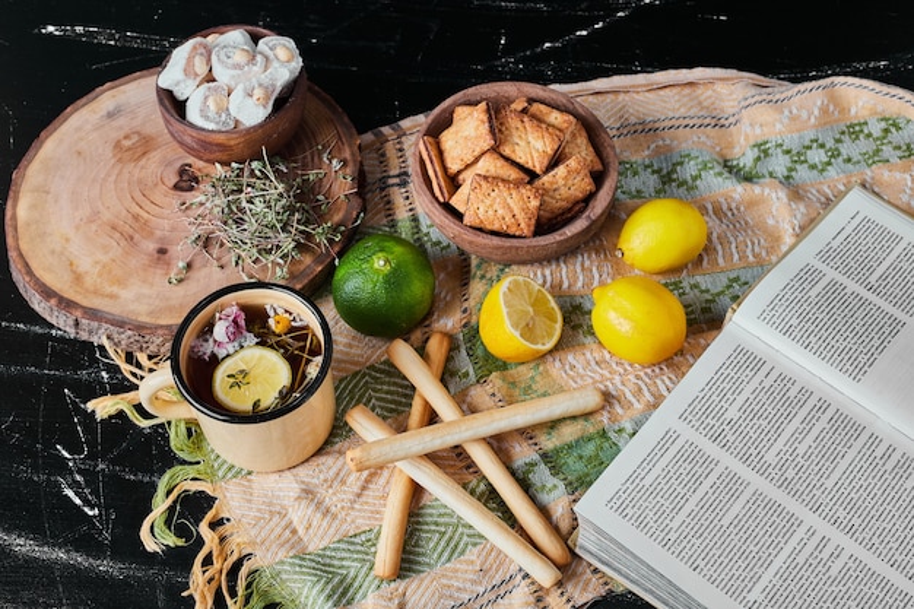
What's the range from the camera to the breadstick seen at (472, 427) in millimeters? Answer: 889 mm
If I'm looking through this camera, how far away is the point at (894, 402) in millimeters? Answer: 880 mm
Report the depth value at the green lime. [millimeters] Answer: 902 mm
Quick one: depth of the dried herb bunch in millimeters? Answer: 947 mm
distance the dried herb bunch seen at (265, 215) and the breadstick seen at (472, 427)
[millimeters] Answer: 178 mm
How far does the bowl of crackers seen at (514, 171) sit from the yellow lemon seen at (638, 320) in millimeters? Answer: 112 mm
camera to the bowl of crackers seen at (514, 171) distance pls
[millimeters] Answer: 929 mm
